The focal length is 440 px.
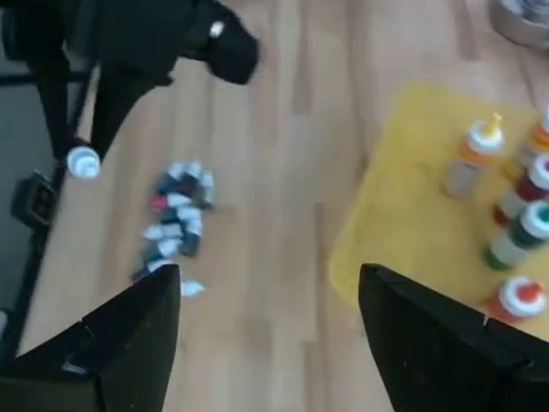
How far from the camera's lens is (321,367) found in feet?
1.396

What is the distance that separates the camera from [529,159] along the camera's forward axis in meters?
0.469

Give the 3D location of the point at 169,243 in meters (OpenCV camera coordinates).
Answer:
(-0.118, 0.042, 0.481)

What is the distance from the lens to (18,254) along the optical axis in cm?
140.7

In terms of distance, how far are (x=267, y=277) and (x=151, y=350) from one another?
0.400 m

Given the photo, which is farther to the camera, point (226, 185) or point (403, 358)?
point (226, 185)

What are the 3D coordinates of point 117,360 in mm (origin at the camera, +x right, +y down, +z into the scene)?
(-22, 22, 60)

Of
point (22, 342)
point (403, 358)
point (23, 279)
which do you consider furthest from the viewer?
point (23, 279)

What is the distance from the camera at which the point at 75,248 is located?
1.630ft

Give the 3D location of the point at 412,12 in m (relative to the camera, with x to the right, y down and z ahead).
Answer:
(0.196, -0.276, 0.641)

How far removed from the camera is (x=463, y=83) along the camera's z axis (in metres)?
0.577

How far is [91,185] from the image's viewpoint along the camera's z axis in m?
0.536

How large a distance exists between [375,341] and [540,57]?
620mm

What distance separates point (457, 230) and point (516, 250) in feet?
0.246

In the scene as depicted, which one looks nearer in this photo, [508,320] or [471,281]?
[508,320]

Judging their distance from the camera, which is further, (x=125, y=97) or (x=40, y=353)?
(x=125, y=97)

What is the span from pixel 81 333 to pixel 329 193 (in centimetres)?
45.7

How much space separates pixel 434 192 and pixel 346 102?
0.161 m

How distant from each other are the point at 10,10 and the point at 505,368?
233 millimetres

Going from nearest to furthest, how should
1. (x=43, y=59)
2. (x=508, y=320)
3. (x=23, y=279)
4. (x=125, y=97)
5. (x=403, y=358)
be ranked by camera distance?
(x=403, y=358), (x=43, y=59), (x=125, y=97), (x=508, y=320), (x=23, y=279)

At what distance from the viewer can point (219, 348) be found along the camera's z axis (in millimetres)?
438

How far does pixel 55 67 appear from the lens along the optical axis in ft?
0.699

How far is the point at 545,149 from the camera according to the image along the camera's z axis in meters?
0.445
